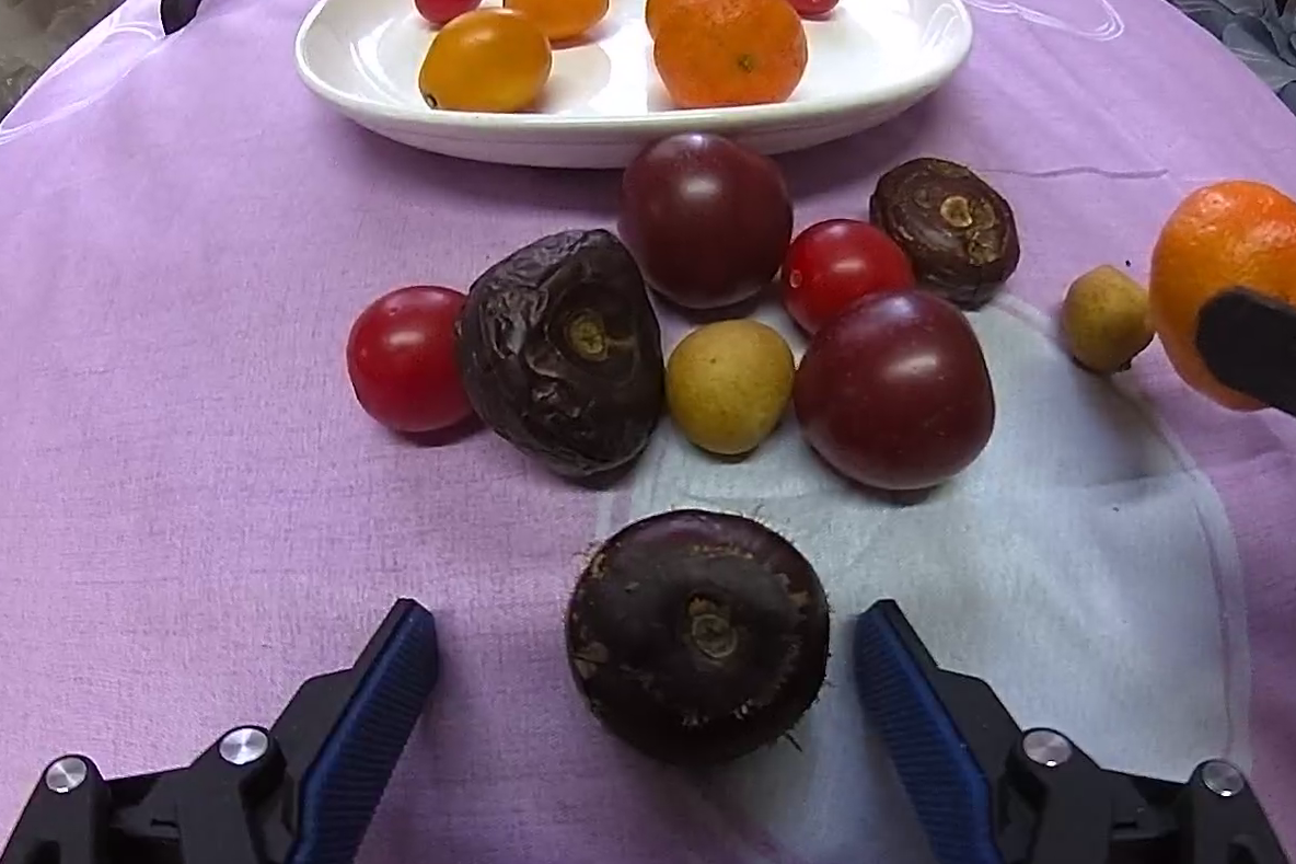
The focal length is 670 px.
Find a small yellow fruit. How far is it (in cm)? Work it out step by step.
Position in the image: (729, 375)
Edge pixels: (730, 321), (730, 454)
Apparent span = 454 − 321 = 133 px
Actual span ≈ 2.6 cm
Depth = focal length × actual span / apparent span = 670 × 2.6 / 133 = 13.1 cm
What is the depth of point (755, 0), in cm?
16.1
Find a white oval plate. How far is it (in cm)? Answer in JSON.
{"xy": [893, 38], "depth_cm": 22.1}
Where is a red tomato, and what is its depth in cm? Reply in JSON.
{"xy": [401, 349], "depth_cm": 12.4}
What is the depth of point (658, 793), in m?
0.104
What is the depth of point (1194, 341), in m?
0.089
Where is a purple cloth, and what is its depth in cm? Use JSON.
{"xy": [103, 497], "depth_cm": 13.0}
